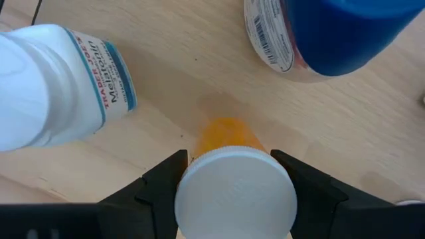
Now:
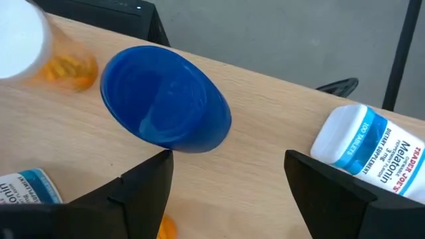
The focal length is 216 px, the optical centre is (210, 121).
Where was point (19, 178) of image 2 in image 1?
[102, 44]
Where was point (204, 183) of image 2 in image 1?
[293, 106]
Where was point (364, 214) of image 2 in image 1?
on the gripper
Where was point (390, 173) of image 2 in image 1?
out of view
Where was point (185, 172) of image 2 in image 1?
[276, 89]
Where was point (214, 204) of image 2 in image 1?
[297, 130]
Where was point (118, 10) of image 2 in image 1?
out of view
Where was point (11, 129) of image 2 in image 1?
out of view
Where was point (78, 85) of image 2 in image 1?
out of view
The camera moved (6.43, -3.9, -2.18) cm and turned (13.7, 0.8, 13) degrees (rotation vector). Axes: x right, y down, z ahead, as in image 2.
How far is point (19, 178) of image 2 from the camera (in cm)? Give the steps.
Match in image 1: (102, 44)
Lens distortion: small
Without the rotation = (102, 44) rotated by (-13.7, -0.8, -13) degrees = (94, 123)
Parallax in x = 94 - 19 = 75 px
Pixels from centre = 94 - 210 = -116 px
Depth = (focal length × move right - pixels from centre × move ahead) / parallax = (216 × 6.43 - (-116) × (-2.18)) / 75 = (1388.88 - 252.88) / 75 = 1136 / 75 = 15.1 cm
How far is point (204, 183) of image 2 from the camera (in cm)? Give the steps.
Match in image 1: (293, 106)
Lens distortion: small
Without the rotation = (293, 106) rotated by (-13.7, -0.8, -13) degrees = (290, 139)
Parallax in x = 290 - 204 = 86 px
Pixels from centre = 290 - 210 = 80 px
Depth = (focal length × move right - pixels from centre × move ahead) / parallax = (216 × 6.43 - 80 × (-2.18)) / 86 = (1388.88 - (-174.4)) / 86 = 1563.28 / 86 = 18.2 cm
